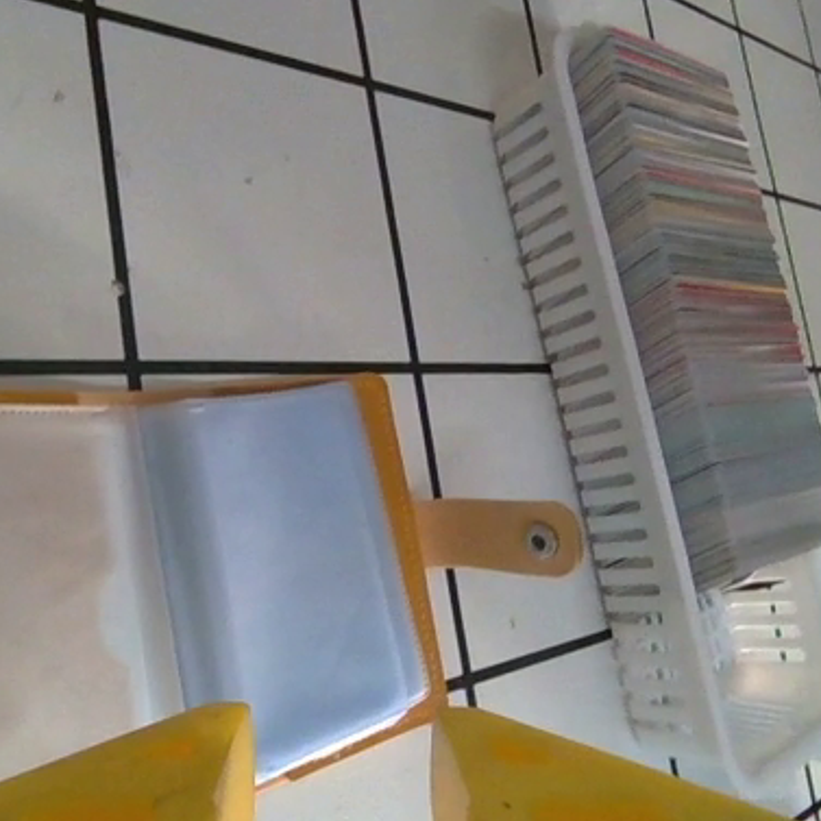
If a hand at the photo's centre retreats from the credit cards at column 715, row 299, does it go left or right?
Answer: left
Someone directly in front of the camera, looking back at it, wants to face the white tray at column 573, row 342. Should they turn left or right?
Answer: left
